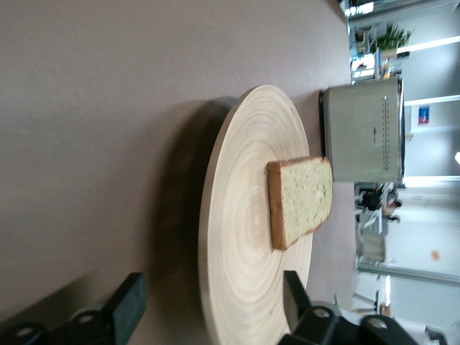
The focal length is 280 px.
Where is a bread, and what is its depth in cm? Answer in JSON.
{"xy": [300, 181], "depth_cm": 36.1}
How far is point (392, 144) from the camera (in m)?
0.622
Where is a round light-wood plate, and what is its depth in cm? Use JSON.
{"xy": [241, 269], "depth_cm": 26.8}
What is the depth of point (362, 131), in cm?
63.9
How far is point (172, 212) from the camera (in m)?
0.216
